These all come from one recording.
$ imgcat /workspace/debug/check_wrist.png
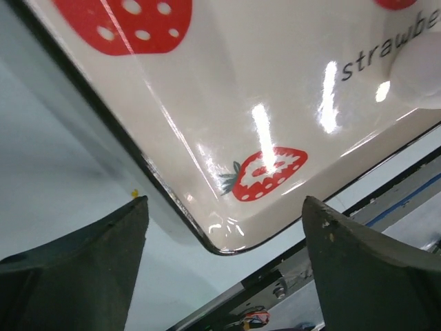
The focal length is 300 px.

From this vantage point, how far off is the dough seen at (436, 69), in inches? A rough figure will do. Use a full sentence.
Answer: Measured from the camera, the dough seen at (436, 69) is 7 inches away.
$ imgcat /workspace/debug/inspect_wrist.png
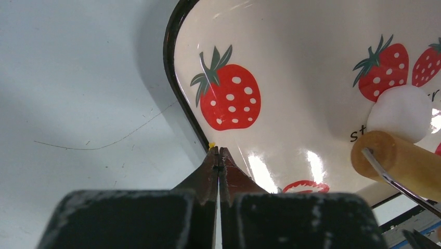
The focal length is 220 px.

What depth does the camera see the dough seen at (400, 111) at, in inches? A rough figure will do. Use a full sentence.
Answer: The distance from the camera to the dough seen at (400, 111) is 7 inches.
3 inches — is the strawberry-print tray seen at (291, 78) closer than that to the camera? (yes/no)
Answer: no
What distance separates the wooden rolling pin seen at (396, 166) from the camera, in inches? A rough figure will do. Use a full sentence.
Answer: The z-distance from the camera to the wooden rolling pin seen at (396, 166) is 6 inches.
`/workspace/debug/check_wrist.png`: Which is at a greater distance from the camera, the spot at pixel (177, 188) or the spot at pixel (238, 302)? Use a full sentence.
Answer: Of the spot at pixel (177, 188) and the spot at pixel (238, 302), the camera is farther from the spot at pixel (238, 302).
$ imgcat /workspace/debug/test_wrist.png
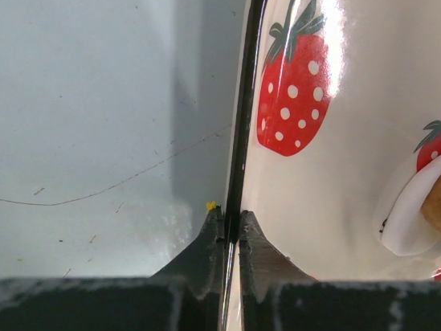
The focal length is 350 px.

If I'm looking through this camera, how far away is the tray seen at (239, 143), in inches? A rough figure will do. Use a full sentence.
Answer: Looking through the camera, the tray seen at (239, 143) is about 6 inches away.
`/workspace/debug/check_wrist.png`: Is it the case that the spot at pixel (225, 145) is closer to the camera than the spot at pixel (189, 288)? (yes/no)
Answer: yes
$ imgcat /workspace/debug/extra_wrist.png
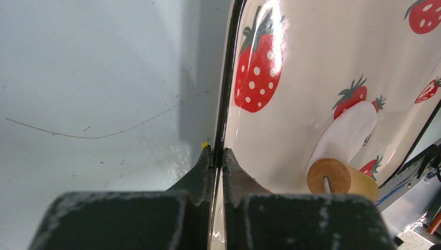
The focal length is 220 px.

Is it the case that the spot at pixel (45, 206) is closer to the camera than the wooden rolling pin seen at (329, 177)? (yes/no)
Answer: yes
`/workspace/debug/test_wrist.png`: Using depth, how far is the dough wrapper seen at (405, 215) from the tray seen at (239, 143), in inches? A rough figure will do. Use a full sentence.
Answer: The real-world distance between the dough wrapper seen at (405, 215) and the tray seen at (239, 143) is approximately 5 inches.
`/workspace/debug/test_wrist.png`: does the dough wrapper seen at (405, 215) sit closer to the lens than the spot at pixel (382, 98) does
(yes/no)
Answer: no
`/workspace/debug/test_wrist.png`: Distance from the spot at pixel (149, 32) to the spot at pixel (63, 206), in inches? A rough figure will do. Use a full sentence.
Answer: The segment joining the spot at pixel (63, 206) and the spot at pixel (149, 32) has a length of 3 inches.
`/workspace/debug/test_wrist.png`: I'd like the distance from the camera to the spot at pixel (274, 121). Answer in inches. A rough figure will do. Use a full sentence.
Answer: The depth of the spot at pixel (274, 121) is 6 inches.
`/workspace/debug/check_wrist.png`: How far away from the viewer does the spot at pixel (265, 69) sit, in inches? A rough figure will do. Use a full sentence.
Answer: The photo places the spot at pixel (265, 69) at a depth of 6 inches.
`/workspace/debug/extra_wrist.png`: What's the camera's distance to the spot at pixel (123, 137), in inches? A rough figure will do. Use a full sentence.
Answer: Relative to the camera, the spot at pixel (123, 137) sits at a depth of 5 inches.
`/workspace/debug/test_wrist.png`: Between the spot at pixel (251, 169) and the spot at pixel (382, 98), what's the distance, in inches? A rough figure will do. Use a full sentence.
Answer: A string stretched from the spot at pixel (251, 169) to the spot at pixel (382, 98) would measure 3 inches.
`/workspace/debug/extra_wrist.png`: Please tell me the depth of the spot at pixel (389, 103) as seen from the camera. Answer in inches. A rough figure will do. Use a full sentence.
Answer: From where the picture was taken, the spot at pixel (389, 103) is about 10 inches away.
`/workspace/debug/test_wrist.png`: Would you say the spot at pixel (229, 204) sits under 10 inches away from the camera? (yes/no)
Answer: yes
